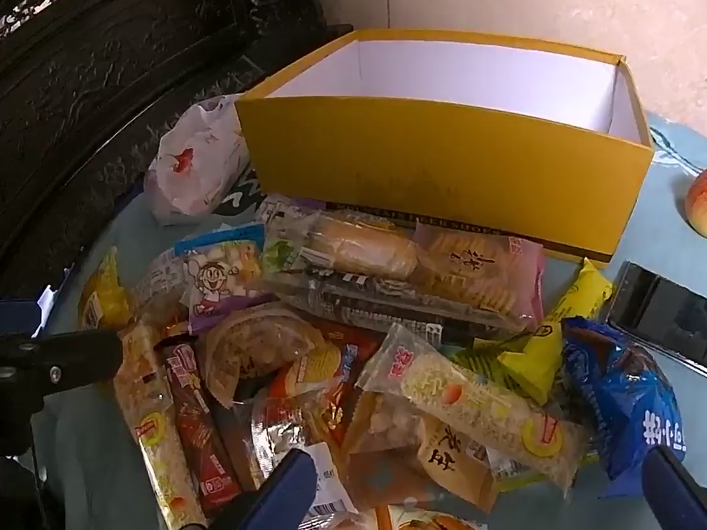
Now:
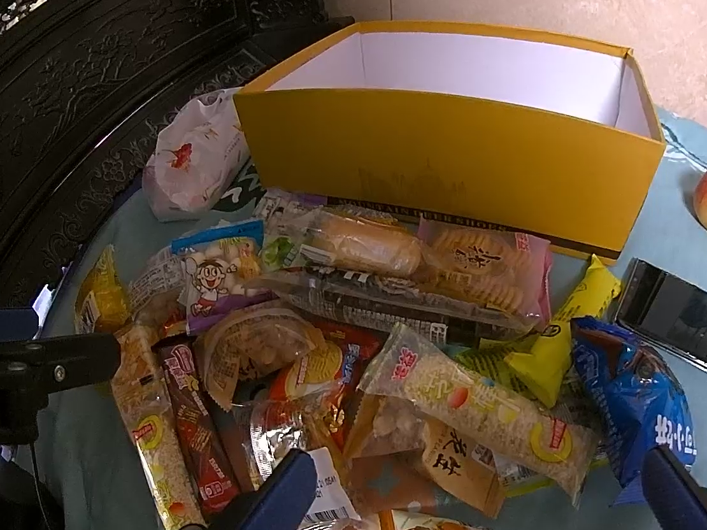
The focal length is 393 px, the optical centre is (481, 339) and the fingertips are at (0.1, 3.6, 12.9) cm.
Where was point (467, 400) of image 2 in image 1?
[461, 397]
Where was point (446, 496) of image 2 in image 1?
[440, 491]
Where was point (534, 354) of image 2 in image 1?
[526, 353]
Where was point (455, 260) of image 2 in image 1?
[450, 263]
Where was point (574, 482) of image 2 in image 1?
[565, 477]
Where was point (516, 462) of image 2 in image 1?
[509, 457]
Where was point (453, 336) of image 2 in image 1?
[448, 336]
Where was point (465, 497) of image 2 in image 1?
[459, 491]
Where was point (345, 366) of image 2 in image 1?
[343, 365]
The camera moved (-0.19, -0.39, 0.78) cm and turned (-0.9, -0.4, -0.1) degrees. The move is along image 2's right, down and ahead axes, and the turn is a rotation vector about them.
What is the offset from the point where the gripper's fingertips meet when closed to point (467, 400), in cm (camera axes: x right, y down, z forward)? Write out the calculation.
Match in image 1: (461, 397)
Lens distortion: small
Without the rotation = (461, 397) rotated by (0.9, 0.4, 0.1) degrees = (464, 391)
Disparity in y = 391 − 400 = -9 px, too small to triangulate
Depth ≈ 18.8 cm
Right of the camera = (x − centre x) × depth ÷ focal length = (467 − 481) × 18.8 ÷ 393 = -0.7 cm
Down from the camera = (y − centre y) × depth ÷ focal length = (400 − 339) × 18.8 ÷ 393 = 2.9 cm
Offset = (right, down, depth) − fingertips = (-0.7, 2.9, 18.8) − (0.1, 3.6, 12.9) = (-0.8, -0.7, 5.9) cm
Between the fingers? no
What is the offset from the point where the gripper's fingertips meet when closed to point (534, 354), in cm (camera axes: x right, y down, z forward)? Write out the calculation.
Match in image 1: (526, 353)
Lens distortion: small
Without the rotation = (526, 353) rotated by (0.9, 0.4, 0.1) degrees = (529, 347)
Disparity in y = 347 − 354 = -7 px, too small to triangulate
Depth ≈ 21.6 cm
Right of the camera = (x − centre x) × depth ÷ focal length = (534 − 481) × 21.6 ÷ 393 = 2.9 cm
Down from the camera = (y − centre y) × depth ÷ focal length = (354 − 339) × 21.6 ÷ 393 = 0.8 cm
Offset = (right, down, depth) − fingertips = (2.9, 0.8, 21.6) − (0.1, 3.6, 12.9) = (2.8, -2.8, 8.7) cm
Between the fingers? no
